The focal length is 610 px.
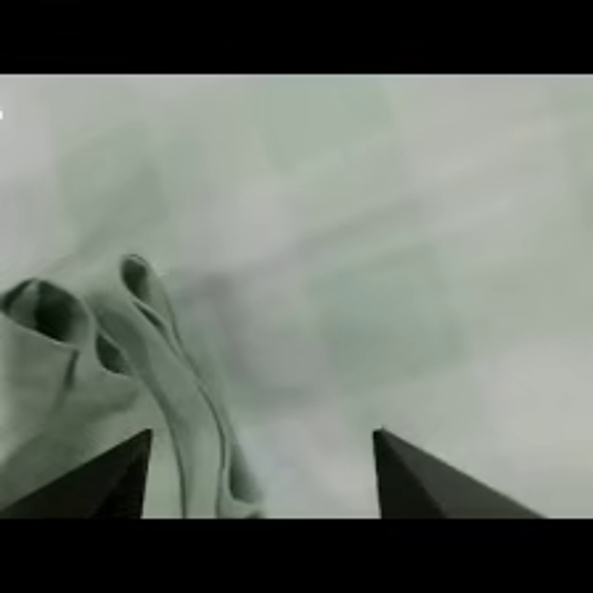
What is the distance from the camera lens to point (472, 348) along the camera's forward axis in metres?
0.178

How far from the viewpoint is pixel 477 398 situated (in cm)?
17.7

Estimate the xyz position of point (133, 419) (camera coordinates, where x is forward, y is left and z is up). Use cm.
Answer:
(21.7, 4.4, -3.2)

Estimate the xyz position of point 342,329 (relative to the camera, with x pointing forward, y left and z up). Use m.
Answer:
(0.193, -0.027, 0.000)

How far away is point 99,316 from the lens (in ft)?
0.700

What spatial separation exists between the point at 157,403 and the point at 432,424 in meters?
0.093

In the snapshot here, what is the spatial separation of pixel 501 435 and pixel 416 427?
2.4 cm

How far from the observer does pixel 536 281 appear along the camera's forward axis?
169 millimetres

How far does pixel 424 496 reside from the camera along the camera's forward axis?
0.153 meters

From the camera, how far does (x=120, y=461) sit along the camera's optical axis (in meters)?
0.165

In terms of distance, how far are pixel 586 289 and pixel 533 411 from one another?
0.037 m

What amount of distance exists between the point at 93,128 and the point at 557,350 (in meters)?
0.173

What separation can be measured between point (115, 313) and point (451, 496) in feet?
0.415

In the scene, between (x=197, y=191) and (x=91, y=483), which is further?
(x=197, y=191)

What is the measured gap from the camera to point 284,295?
7.86 inches

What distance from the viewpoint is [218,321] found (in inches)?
8.24

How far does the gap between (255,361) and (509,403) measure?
0.080 metres

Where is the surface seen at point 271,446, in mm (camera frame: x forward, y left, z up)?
(205, -5, -40)

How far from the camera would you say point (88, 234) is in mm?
227

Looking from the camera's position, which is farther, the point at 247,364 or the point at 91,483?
the point at 247,364
